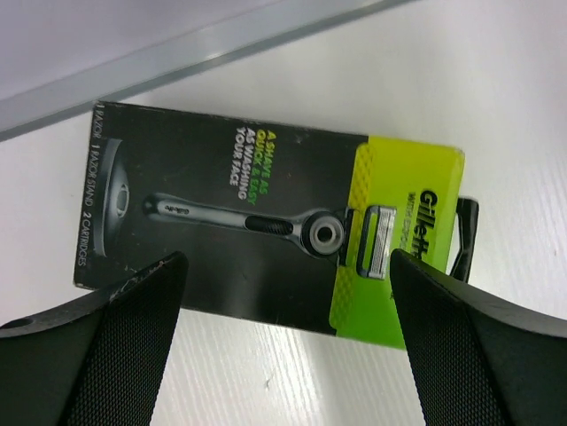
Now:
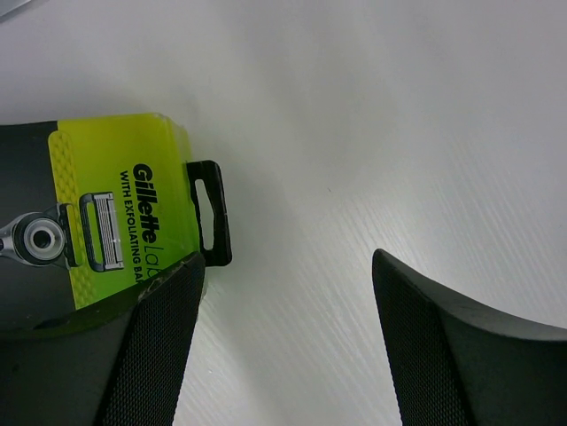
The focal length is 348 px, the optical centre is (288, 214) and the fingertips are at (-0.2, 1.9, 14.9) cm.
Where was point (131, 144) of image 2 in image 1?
[426, 170]
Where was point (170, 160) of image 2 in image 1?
[453, 192]
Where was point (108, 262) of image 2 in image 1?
[372, 270]
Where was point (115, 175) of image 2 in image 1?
[404, 194]
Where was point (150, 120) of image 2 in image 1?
[449, 153]
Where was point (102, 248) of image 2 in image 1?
[371, 256]
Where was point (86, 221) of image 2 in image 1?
[366, 228]
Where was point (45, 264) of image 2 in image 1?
[320, 257]
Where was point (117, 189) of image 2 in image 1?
[402, 207]
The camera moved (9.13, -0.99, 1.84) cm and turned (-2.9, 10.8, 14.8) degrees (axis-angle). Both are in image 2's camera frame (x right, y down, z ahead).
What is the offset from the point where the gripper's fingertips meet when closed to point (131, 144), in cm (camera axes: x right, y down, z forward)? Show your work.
Match in image 1: (426, 170)
Lens distortion: small
With the camera's turn undone = (426, 170) rotated by (2.9, -10.8, -14.8) degrees = (339, 130)
Shift in x = 339 − 131 = 208 px
Pixels from centre = 339 − 288 = 51 px
Depth = (focal length × move right − pixels from centre × move ahead) / shift = (348 × 9.13 − 51 × 1.84) / 208 = (3177.24 − 93.84) / 208 = 3083.4 / 208 = 14.8 cm
Right of the camera = (x − centre x) × depth / focal length = (131 − 288) × 14.8 / 348 = -6.7 cm
Down from the camera = (y − centre y) × depth / focal length = (144 − 214) × 14.8 / 348 = -3.0 cm
From the fingertips = (right, down, depth) − fingertips = (-6.7, -3.0, 14.8) − (-0.2, 1.9, 14.9) = (-6.5, -4.9, -0.1) cm
Between the fingers? no
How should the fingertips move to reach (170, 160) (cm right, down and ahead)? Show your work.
Match in image 1: (453, 192)
Lens distortion: small
With the camera's turn undone = (453, 192) rotated by (2.9, -10.8, -14.8) degrees = (368, 145)
Shift in x = 368 − 170 = 198 px
Pixels from centre = 368 − 288 = 80 px
Depth = (focal length × move right − pixels from centre × move ahead) / shift = (348 × 9.13 − 80 × 1.84) / 198 = (3177.24 − 147.2) / 198 = 3030.04 / 198 = 15.3 cm
Right of the camera = (x − centre x) × depth / focal length = (170 − 288) × 15.3 / 348 = -5.2 cm
Down from the camera = (y − centre y) × depth / focal length = (160 − 214) × 15.3 / 348 = -2.4 cm
From the fingertips = (right, down, depth) − fingertips = (-5.2, -2.4, 15.3) − (-0.2, 1.9, 14.9) = (-5.0, -4.3, 0.4) cm
Between the fingers? no
